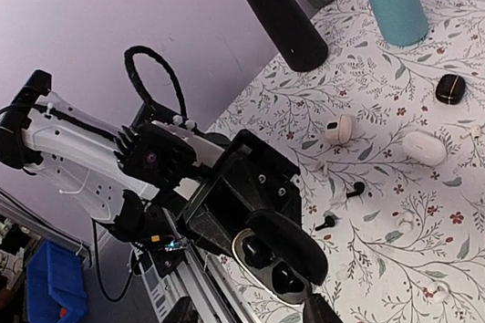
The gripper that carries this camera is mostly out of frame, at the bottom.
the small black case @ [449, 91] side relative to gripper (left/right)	right
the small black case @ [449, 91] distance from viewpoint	39 cm
